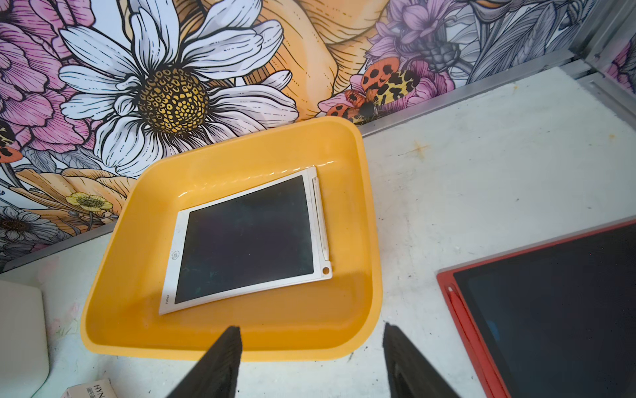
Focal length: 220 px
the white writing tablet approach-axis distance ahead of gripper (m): 0.201
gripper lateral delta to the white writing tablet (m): 0.094 to the left
